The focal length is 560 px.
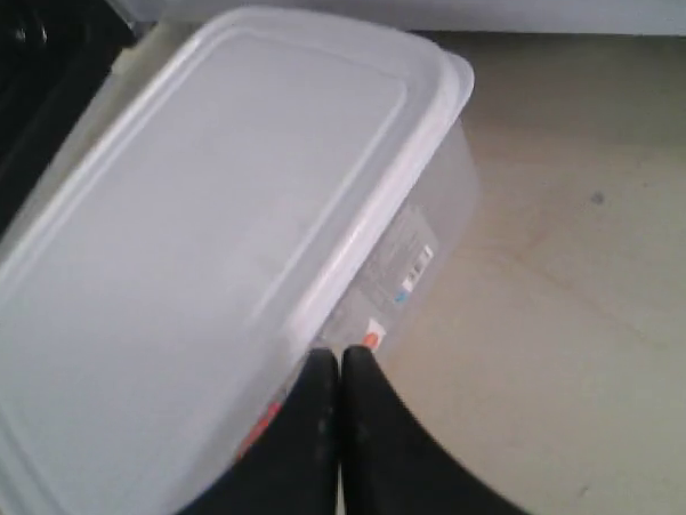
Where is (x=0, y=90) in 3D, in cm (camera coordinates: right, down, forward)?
(-19.1, -9.3, 31.2)

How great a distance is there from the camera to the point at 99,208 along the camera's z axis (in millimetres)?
217

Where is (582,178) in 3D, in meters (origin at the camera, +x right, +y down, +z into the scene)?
(0.088, -0.029, 0.207)

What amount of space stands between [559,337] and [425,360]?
4.5 cm

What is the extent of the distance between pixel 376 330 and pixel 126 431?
7.8 cm

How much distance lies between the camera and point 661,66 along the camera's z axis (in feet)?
0.706

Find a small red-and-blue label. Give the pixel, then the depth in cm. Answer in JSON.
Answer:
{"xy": [410, 267], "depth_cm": 18.3}

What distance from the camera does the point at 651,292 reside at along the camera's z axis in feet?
0.581

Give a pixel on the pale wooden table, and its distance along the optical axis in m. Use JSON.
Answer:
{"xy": [570, 274], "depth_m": 0.192}

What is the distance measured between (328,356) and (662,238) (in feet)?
0.429

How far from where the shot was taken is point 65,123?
33.5 cm

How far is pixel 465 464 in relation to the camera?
7.00 inches

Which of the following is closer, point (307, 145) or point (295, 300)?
point (295, 300)

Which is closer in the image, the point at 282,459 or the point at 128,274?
the point at 282,459

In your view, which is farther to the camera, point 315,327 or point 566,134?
point 566,134

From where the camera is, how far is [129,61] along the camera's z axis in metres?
0.355

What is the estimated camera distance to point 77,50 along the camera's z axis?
1.091 ft

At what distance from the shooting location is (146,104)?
233 mm
